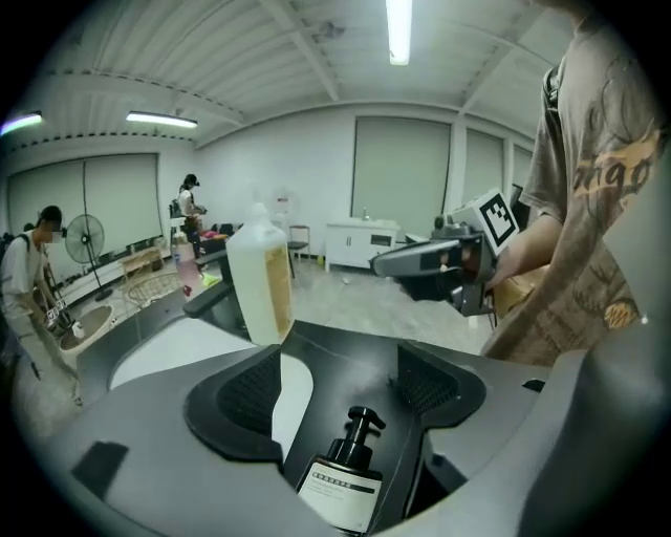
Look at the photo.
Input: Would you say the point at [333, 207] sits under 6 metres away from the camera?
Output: yes
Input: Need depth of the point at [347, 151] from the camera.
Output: 2.40 metres
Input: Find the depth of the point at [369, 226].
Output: 2.23 metres
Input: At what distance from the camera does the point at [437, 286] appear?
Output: 0.20 metres
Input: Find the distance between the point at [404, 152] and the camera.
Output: 2.26 metres
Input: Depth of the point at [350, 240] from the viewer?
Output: 2.38 metres
